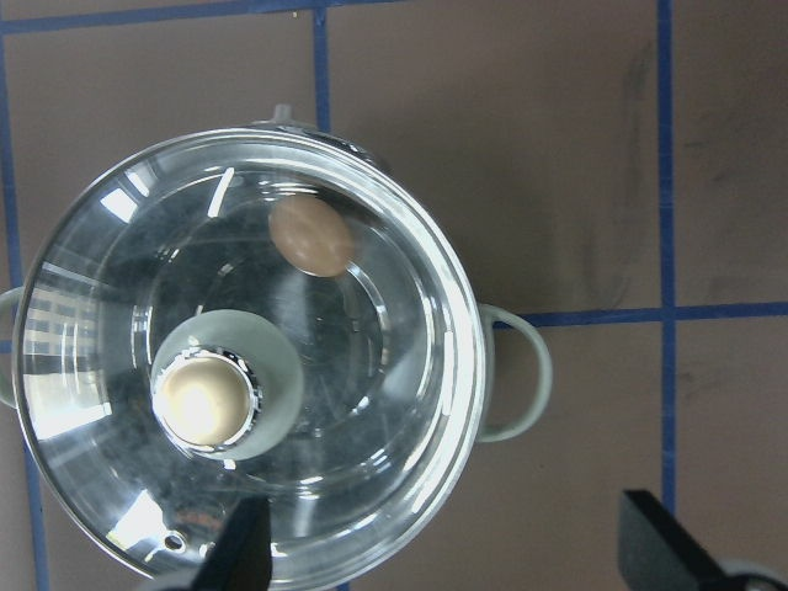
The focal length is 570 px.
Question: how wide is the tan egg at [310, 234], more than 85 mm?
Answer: No

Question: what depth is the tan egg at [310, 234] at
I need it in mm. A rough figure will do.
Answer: 320

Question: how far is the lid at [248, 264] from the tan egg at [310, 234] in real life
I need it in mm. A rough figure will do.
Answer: 52

